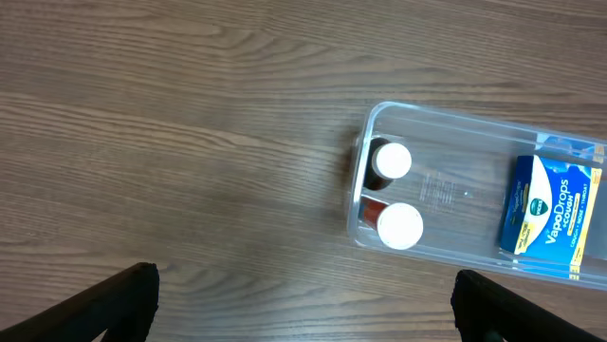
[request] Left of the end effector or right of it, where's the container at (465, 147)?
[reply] Right
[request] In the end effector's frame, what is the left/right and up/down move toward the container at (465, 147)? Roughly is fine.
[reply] Right by 20 centimeters, down by 7 centimeters
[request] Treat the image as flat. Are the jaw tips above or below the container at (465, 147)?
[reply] Below
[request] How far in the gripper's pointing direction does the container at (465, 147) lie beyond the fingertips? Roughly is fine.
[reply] 28 centimeters
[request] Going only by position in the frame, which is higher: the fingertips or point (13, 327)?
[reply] The fingertips
